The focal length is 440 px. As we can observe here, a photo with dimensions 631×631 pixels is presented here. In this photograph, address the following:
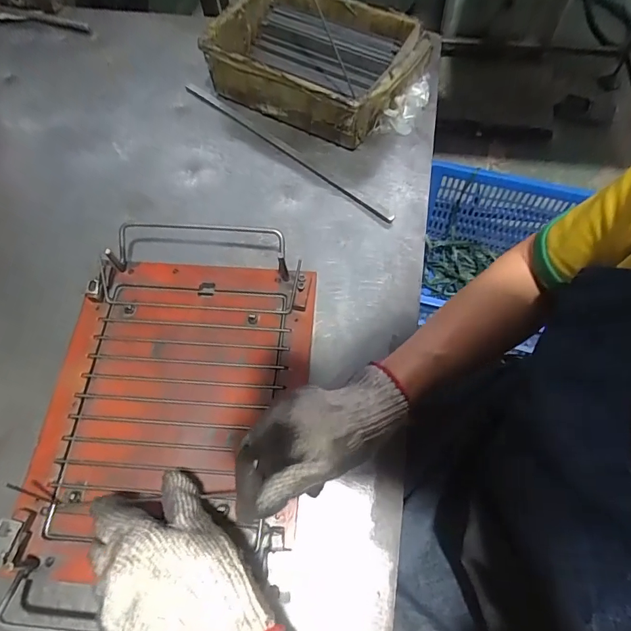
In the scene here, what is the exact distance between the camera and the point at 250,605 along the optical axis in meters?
0.26

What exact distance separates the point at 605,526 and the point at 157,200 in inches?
20.93

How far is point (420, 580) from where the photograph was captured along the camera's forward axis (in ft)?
1.50

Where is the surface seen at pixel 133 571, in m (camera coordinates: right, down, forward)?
(-0.112, 0.157, 0.269)

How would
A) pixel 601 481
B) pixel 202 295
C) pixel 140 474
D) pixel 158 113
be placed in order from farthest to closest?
pixel 158 113
pixel 202 295
pixel 140 474
pixel 601 481

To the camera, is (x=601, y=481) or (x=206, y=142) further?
(x=206, y=142)

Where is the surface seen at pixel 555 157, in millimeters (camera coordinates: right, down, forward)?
(843, -557, 1525)

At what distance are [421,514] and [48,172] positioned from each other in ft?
2.07

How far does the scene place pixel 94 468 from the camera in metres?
0.40

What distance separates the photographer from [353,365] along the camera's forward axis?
1.457 ft

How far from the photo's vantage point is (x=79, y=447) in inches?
15.92

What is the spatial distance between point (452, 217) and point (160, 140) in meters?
0.88

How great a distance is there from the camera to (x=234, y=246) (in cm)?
51.2

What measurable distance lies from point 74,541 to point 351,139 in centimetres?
51.6

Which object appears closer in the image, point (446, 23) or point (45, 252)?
point (45, 252)

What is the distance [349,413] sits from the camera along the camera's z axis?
32.4 centimetres

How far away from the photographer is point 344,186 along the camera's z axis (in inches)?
21.25

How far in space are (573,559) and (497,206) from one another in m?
1.03

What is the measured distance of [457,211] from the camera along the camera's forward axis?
1201 mm

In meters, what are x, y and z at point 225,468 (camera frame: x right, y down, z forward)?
(-0.081, 0.138, 0.393)

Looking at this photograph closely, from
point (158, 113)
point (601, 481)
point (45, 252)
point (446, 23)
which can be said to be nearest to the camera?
point (601, 481)

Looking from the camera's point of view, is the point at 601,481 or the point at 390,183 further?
the point at 390,183

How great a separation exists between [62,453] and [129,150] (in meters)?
0.38
